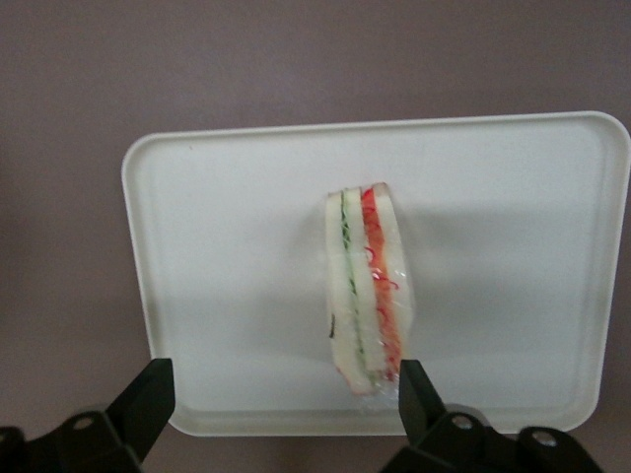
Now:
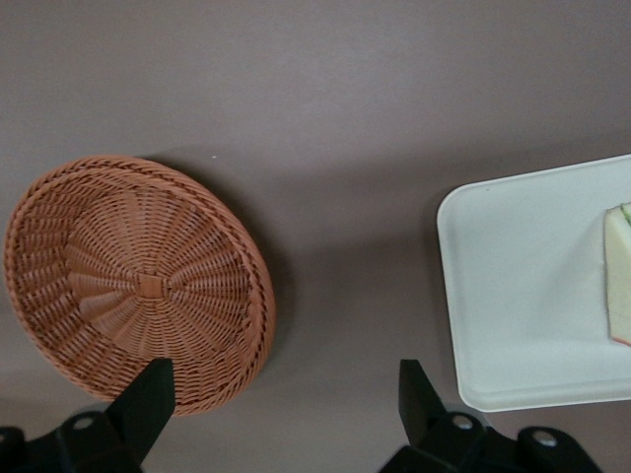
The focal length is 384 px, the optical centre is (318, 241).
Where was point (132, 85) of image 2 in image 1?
out of view
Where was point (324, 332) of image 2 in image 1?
[2, 308]
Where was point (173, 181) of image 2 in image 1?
out of view
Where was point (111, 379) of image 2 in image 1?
out of view
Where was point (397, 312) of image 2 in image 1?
[91, 293]
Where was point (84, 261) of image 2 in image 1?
out of view
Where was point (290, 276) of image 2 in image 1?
out of view
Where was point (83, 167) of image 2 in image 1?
out of view
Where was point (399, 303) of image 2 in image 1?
[93, 280]
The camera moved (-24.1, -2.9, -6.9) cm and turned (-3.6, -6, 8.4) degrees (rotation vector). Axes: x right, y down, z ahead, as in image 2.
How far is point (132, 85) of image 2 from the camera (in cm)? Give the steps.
In image 1: out of view, so can't triangulate
Depth: about 37.5 cm
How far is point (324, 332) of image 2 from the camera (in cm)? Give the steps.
In image 1: (2, 308)
Lens distortion: small
Without the rotation = (2, 308) rotated by (3.6, 6, -8.4) degrees = (77, 318)
Parallax in x = 77 - 324 = -247 px
Pixels from centre = 77 - 318 = -241 px
Depth = (focal length * move right - pixels from centre * move ahead) / parallax = (384 * (-24.1) - (-241) * (-6.9)) / (-247) = (-9254.4 - 1662.9) / (-247) = -10917.3 / (-247) = 44.2 cm
